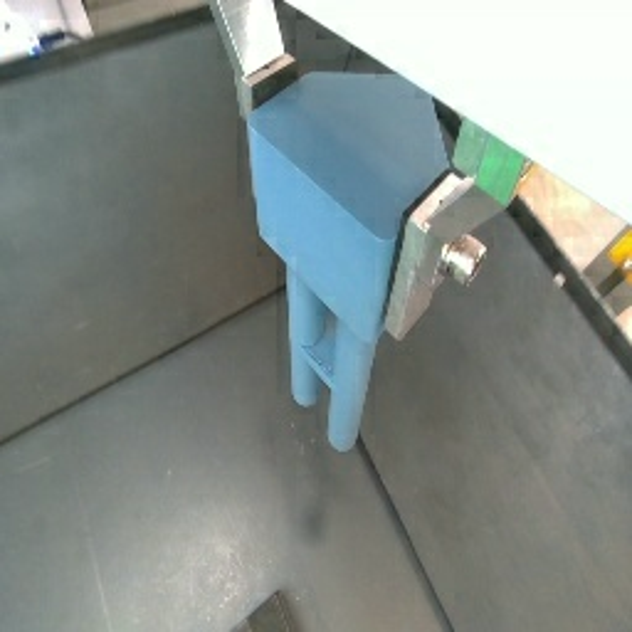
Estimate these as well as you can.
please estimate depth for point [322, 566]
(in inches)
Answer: roughly 13.6 in
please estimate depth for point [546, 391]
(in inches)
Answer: roughly 11.7 in
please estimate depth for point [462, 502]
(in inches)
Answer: roughly 12.8 in
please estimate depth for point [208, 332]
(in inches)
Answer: roughly 16.5 in
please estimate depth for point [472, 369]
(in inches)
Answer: roughly 12.9 in
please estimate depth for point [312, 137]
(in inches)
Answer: roughly 5.1 in
